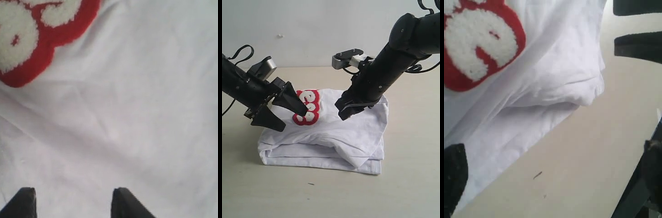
Q1. Is the logo @ x=24, y=35 on the gripper's line, within 3.1cm? Yes or no?
A1. no

Q2. How far forward is the logo @ x=24, y=35, measured from the fingertips along where the gripper points (cm)?
A2. roughly 9.2cm

